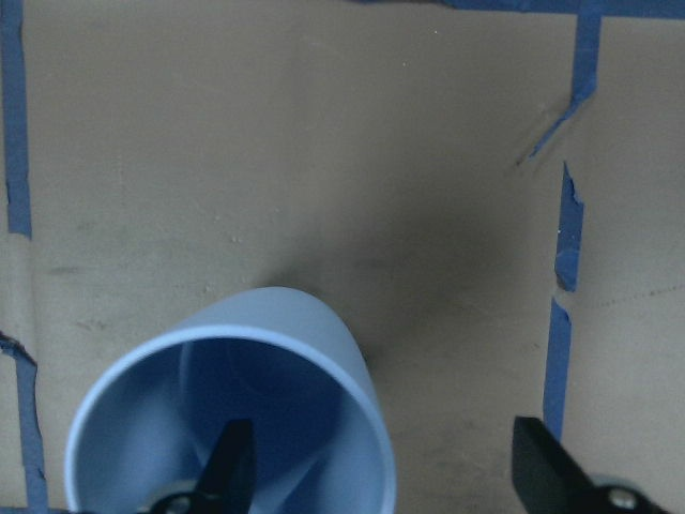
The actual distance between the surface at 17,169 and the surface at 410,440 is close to 8.2 in.
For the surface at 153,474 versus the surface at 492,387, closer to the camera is the surface at 153,474.
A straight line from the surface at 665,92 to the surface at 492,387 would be 5.6 in long.
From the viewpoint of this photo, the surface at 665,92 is 8.0 in away.
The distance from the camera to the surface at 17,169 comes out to 8.2 in.
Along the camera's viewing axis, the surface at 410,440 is 8.8 in out.
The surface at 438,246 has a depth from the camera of 8.3 in.
